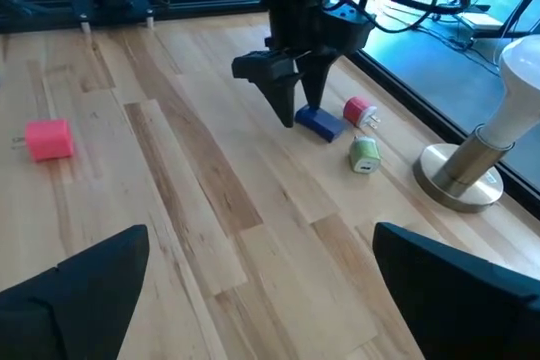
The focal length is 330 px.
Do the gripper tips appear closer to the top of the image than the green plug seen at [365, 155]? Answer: No.
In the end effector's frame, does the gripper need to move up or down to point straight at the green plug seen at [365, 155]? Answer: To aim directly at the green plug seen at [365, 155], the end effector must shift, in its own frame, down.
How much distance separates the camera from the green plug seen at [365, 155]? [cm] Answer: From the viewpoint of this photo, the green plug seen at [365, 155] is 38.6 cm away.
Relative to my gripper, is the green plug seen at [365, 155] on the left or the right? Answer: Measured against the claw, the green plug seen at [365, 155] lies right.
